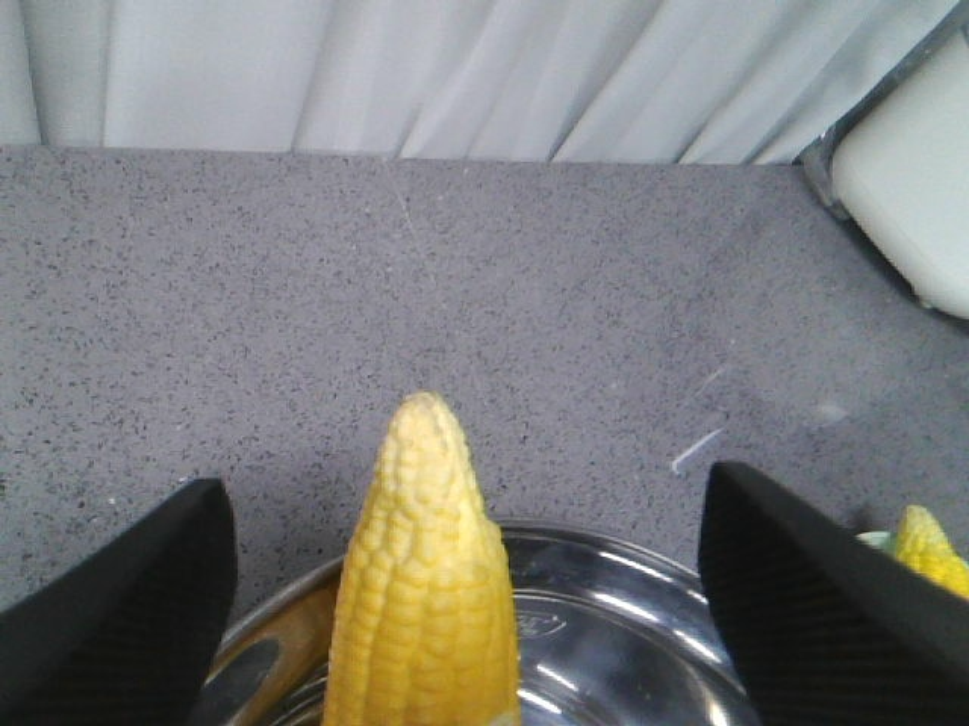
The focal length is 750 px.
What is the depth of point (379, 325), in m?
0.406
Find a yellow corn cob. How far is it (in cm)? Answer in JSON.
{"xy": [924, 548], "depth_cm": 39.8}
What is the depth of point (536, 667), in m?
0.237
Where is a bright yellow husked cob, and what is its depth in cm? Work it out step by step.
Location: (426, 639)
Edge pixels: (345, 558), (506, 558)
Apparent span = 506 - 345 = 161 px
Physical span: about 3.5 cm
Depth = focal length * physical span / apparent span = 750 * 3.5 / 161 = 16.3 cm
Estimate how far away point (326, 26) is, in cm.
39.5
